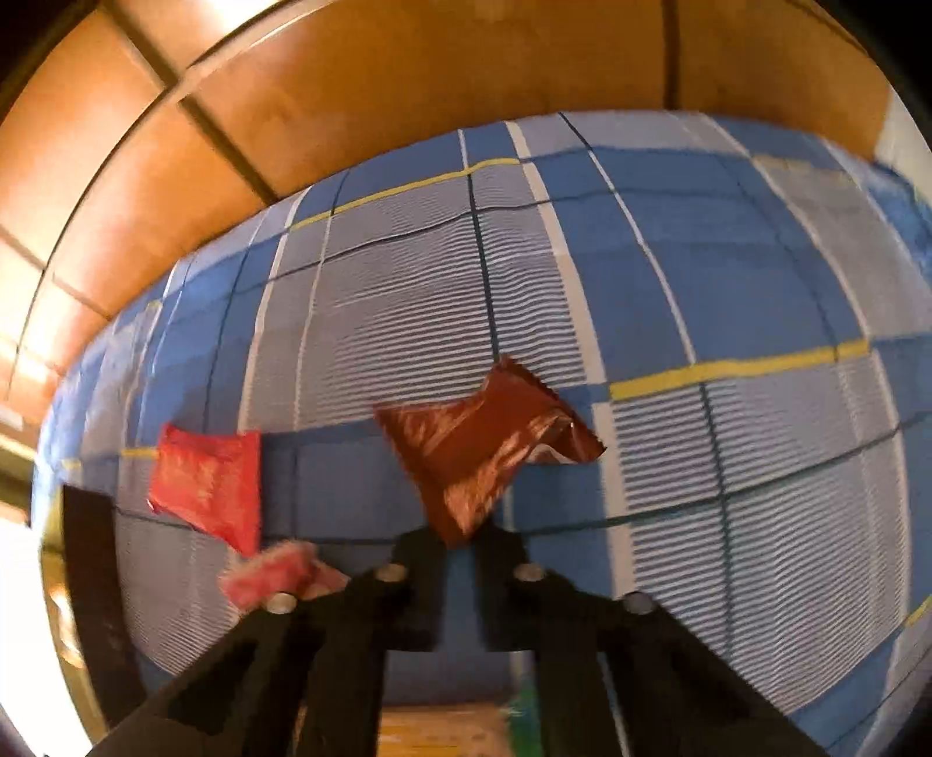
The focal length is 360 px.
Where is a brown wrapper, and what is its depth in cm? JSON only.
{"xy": [487, 449], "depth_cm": 10.9}
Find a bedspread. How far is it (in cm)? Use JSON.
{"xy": [728, 524], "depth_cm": 9.5}
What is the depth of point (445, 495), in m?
0.11
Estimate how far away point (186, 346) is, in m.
0.21
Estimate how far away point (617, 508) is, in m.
0.11
